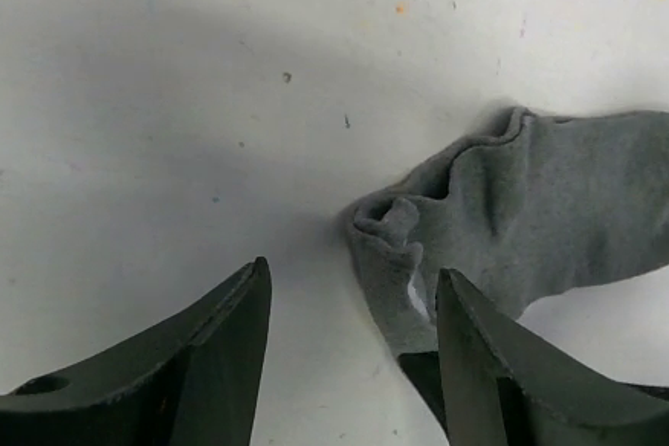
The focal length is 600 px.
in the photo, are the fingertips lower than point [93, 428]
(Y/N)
N

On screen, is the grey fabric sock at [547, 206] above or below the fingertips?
above

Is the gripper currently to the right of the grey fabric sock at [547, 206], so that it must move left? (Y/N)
N

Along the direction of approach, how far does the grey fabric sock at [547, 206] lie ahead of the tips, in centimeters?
8.0 cm

